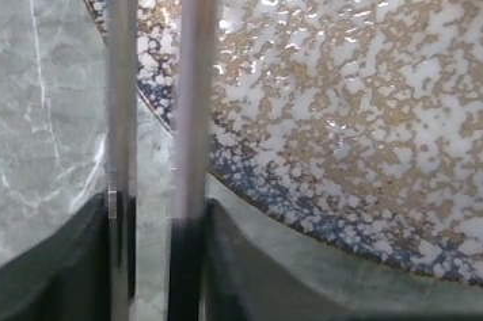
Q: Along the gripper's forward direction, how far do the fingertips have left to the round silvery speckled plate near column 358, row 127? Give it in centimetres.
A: approximately 3.1cm
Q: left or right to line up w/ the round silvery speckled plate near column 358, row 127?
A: right
